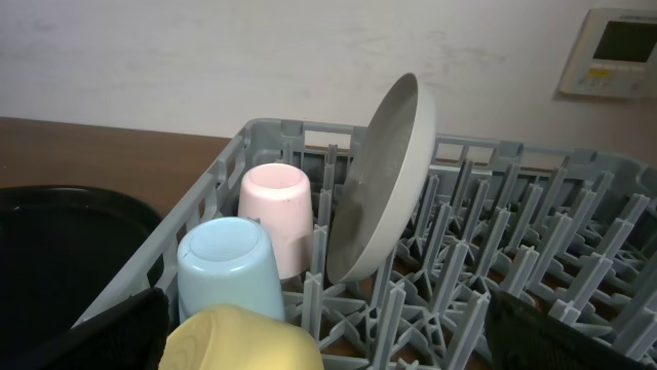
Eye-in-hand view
* **estimated depth of point <161, 78> (meters):** 0.60
* **viewer distance to point <122, 167> (meters):** 0.51
* **distance between point <122, 167> and point <161, 78> (meters):** 0.18
* **point <196, 191> vs point <113, 298> depth delta (meters):** 0.10
* **sensor-to-point <237, 146> distance (meters):** 0.37
* **point <383, 72> distance to camera (meters):** 0.57
* **depth at point <167, 239> (meters):** 0.23
* **distance point <237, 146> to point <167, 239> (meters):** 0.16
